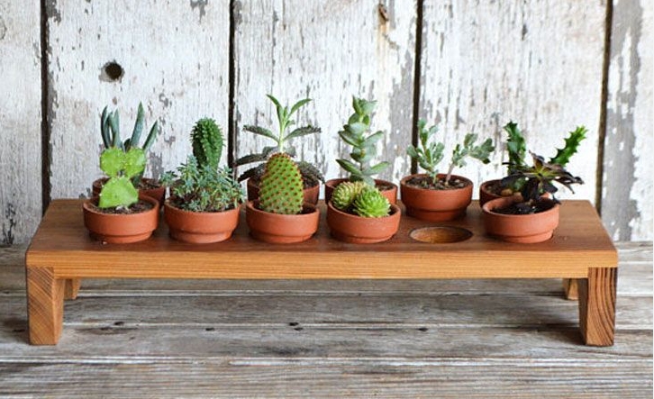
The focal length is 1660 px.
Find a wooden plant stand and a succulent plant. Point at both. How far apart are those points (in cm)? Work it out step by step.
Wooden plant stand: at (322, 258), depth ≈ 137.5 cm
Succulent plant: at (281, 144), depth ≈ 145.8 cm
Offset in the image plane ≈ 10.4 cm
Depth offset = 145.8 - 137.5 = 8.3 cm
Total distance = √(offset in the image plane² + depth offset²) = √(10.4² + 8.3²) = 13.3 cm
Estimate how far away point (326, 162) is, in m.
1.651
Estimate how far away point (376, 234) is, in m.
1.394
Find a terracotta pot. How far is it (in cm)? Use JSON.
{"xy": [519, 222], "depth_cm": 139.3}
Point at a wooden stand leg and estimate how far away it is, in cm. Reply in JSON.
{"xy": [598, 306], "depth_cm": 139.0}
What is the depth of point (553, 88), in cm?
163.4
